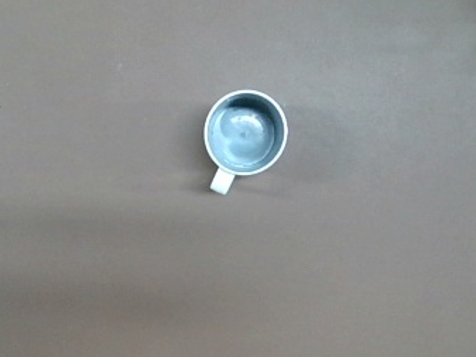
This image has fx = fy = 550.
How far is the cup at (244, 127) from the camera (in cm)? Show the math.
Real size ~ 9.1 cm
Endpoints: (240, 90), (251, 174)
Size in the image = sqrt((251 - 240)**2 + (174 - 90)**2) = 85 px
Depth = focal length * real size / size in the image = 550 * 9.1 / 85 = 58.9 cm
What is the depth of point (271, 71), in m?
0.62
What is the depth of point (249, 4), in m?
0.61
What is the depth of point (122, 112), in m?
0.64
